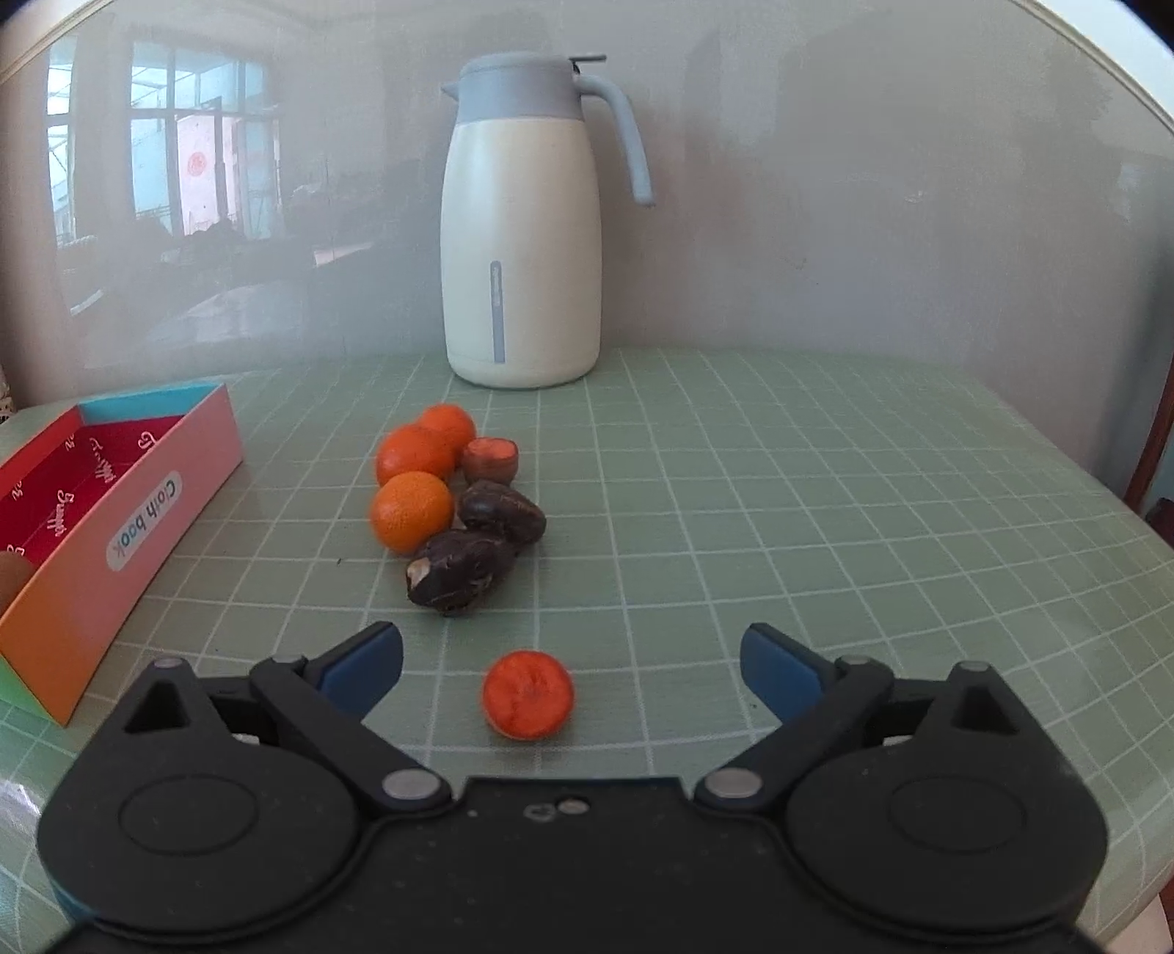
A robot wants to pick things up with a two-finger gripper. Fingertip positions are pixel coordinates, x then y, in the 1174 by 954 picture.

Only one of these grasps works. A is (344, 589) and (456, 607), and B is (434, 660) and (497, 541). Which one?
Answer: B

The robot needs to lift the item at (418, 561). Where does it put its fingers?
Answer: [[365, 593], [566, 594]]

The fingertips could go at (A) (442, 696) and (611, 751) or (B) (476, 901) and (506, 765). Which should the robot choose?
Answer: A

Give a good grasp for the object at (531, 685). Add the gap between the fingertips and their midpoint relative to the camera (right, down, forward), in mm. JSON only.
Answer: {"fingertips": [[453, 718], [605, 704]], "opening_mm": 51, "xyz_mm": [-15, 70, 171]}

